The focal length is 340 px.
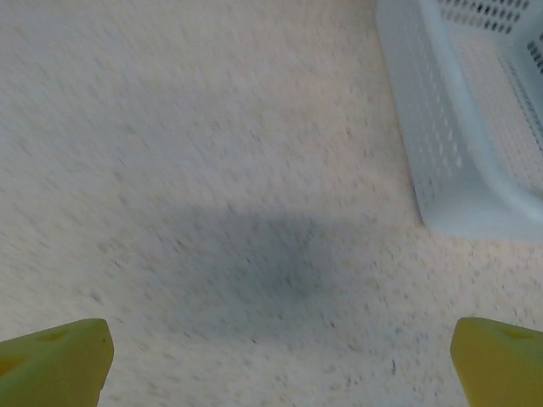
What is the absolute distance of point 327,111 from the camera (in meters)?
0.312

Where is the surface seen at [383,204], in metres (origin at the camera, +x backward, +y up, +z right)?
(-0.274, -0.001, 0.090)

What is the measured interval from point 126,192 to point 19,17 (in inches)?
7.87

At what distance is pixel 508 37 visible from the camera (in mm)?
419

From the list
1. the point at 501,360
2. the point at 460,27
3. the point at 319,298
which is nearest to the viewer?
the point at 501,360

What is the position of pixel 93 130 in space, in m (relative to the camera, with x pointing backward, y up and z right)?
(-0.257, 0.055, -0.133)

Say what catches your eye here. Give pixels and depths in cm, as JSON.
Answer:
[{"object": "white perforated basket", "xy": [432, 144], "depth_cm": 24.3}]

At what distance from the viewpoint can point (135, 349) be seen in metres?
0.194

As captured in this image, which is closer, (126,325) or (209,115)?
(126,325)

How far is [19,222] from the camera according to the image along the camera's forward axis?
0.707ft

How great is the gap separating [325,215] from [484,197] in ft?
0.356

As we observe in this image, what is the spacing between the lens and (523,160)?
33.5 cm

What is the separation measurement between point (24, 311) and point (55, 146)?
11.6 centimetres

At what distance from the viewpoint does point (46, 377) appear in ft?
0.229

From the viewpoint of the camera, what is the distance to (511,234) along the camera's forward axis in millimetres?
247

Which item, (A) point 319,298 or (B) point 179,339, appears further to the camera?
(A) point 319,298

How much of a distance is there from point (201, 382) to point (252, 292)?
60 millimetres

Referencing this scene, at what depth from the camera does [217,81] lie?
30.5 cm
